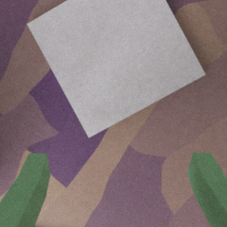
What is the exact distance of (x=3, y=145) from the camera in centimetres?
19.9

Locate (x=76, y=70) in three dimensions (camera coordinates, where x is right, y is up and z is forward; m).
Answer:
(-0.027, 0.031, 0.189)

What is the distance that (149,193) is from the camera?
0.644 feet

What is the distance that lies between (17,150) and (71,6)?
4.41 inches

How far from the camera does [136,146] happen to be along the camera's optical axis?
197 millimetres

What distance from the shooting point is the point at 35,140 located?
19.9 centimetres

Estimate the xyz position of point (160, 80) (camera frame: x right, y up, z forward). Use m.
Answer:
(0.033, 0.023, 0.188)

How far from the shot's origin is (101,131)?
197 millimetres

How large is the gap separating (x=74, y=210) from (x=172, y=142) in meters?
0.09

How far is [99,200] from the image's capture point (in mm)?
197

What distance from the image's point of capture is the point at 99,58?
0.19 meters

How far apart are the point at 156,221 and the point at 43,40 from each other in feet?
0.51

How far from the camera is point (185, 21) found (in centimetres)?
19.7

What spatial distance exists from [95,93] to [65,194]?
0.259ft
